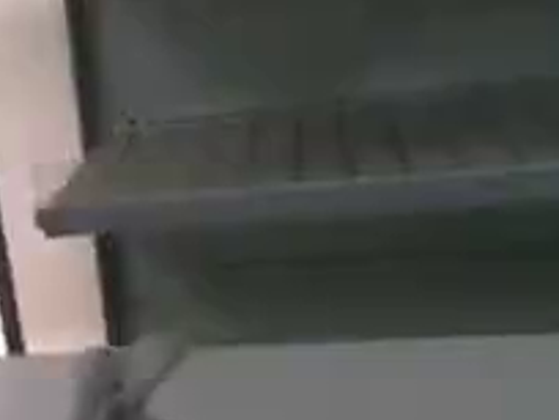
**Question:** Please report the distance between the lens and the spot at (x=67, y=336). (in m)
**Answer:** 1.65

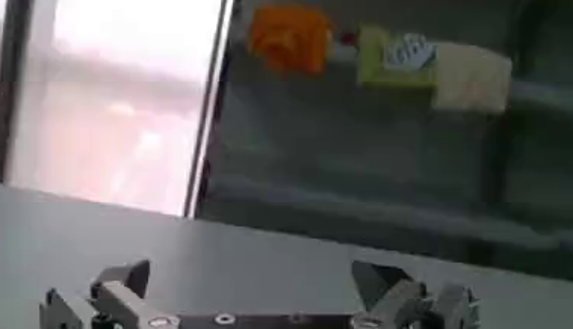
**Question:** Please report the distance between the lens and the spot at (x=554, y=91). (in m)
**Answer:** 1.31

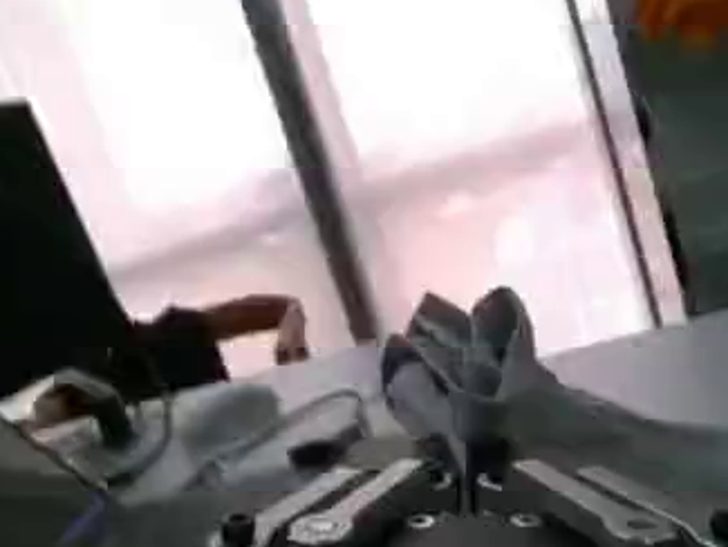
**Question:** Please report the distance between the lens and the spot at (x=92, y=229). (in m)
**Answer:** 2.06

